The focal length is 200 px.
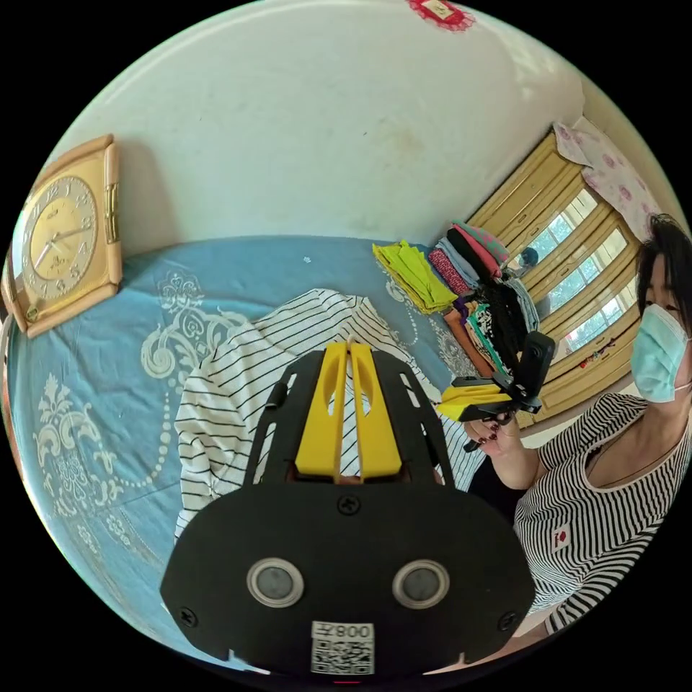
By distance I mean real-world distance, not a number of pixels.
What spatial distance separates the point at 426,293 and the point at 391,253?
357mm

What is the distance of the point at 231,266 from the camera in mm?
680

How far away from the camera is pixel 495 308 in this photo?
1.294 metres

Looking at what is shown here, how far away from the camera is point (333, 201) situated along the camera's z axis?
3.028 ft

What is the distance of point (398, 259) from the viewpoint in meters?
1.247

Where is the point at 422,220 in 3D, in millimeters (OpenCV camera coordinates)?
(670, -1171, 1528)

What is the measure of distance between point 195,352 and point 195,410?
181mm

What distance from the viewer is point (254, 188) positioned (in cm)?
62.3

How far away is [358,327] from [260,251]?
55.3 centimetres

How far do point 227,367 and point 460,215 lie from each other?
8.487 feet

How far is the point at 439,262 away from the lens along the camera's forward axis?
1679 mm

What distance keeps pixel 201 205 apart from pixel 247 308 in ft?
1.609

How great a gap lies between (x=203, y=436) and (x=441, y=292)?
1.528 m

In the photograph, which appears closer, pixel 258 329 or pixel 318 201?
pixel 258 329

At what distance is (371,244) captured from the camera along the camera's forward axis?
1.331 meters

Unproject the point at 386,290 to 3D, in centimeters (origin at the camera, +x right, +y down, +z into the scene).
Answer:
(22.1, -34.8, 111.6)

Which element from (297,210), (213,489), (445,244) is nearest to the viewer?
(213,489)

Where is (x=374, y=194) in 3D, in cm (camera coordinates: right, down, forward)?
(16.1, -95.4, 100.9)

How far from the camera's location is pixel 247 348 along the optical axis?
21.93 inches

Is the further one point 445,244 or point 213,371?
point 445,244

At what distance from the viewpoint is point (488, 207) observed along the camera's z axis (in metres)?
1.689

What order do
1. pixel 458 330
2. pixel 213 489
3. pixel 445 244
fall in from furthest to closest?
pixel 445 244, pixel 458 330, pixel 213 489

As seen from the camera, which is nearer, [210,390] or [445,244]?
[210,390]
